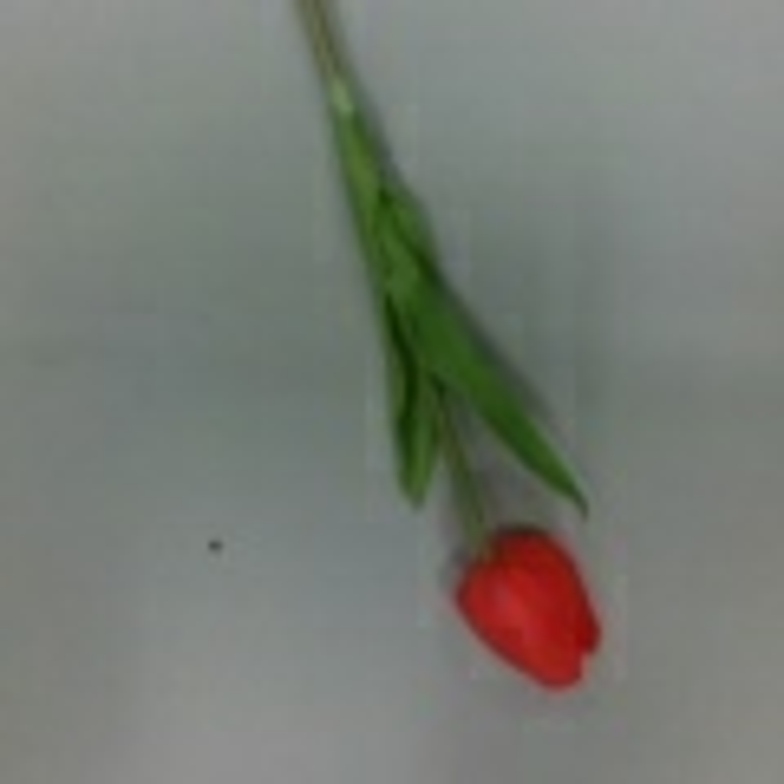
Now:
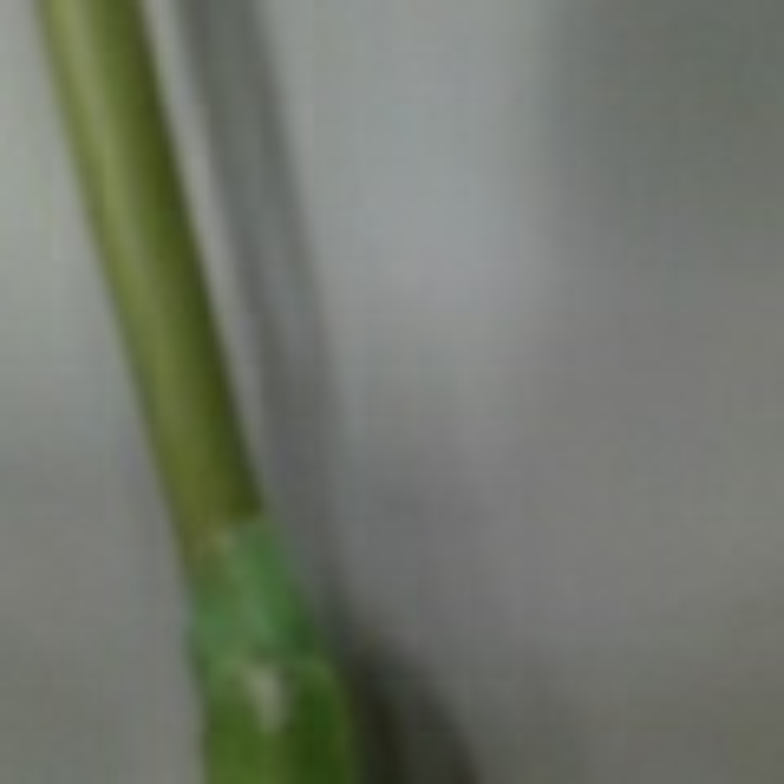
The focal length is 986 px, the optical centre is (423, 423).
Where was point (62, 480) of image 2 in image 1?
[292, 102]
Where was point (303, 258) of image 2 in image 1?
[344, 34]
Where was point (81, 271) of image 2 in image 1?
[294, 45]
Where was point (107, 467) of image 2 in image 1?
[303, 96]
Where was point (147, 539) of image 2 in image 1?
[314, 116]
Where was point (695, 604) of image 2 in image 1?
[452, 114]
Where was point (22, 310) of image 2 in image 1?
[281, 57]
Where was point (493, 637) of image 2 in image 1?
[403, 132]
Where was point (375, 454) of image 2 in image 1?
[367, 83]
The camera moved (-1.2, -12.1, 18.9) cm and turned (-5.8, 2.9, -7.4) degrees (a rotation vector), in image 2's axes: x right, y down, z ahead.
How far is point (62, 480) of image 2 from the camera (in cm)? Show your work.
Match in image 1: (292, 102)
Lens distortion: small
Without the rotation = (292, 102) rotated by (5.8, -2.9, 7.4) degrees = (286, -34)
Disparity in y = -34 − 480 = -514 px
Pixels from centre = -34 − 423 = -457 px
Depth = (focal length × move down − pixels from centre × move ahead) / disparity = (986 × (-12.1) − (-457) × 18.9) / (-514) = (-11930.6 − (-8637.3)) / (-514) = -3293.3 / (-514) = 6.4 cm
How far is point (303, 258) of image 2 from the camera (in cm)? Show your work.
Match in image 1: (344, 34)
Lens distortion: small
Without the rotation = (344, 34) rotated by (5.8, -2.9, 7.4) degrees = (349, -99)
Disparity in y = -99 − 258 = -357 px
Pixels from centre = -99 − 423 = -522 px
Depth = (focal length × move down − pixels from centre × move ahead) / disparity = (986 × (-12.1) − (-522) × 18.9) / (-357) = (-11930.6 − (-9865.8)) / (-357) = -2064.8 / (-357) = 5.8 cm
